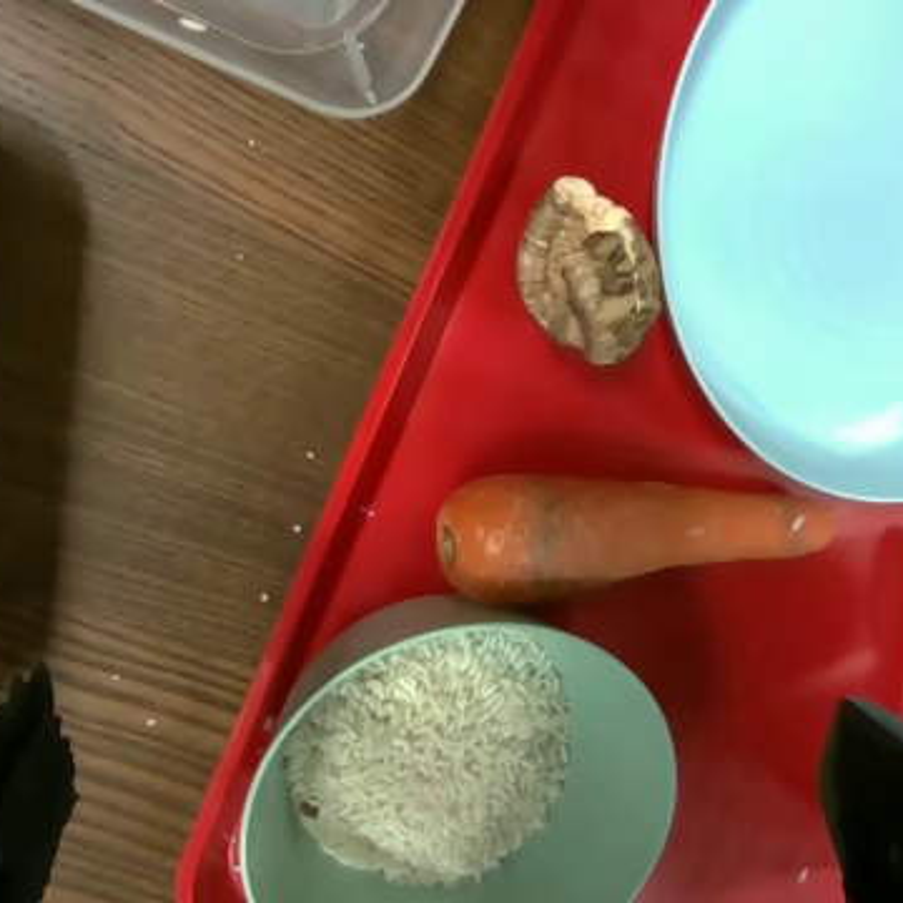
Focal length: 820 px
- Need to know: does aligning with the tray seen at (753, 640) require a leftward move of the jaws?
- No
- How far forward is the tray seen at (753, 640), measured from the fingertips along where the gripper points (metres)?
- 0.153m
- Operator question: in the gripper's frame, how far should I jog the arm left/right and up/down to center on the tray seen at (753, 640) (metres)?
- Right 0.108m, down 0.109m
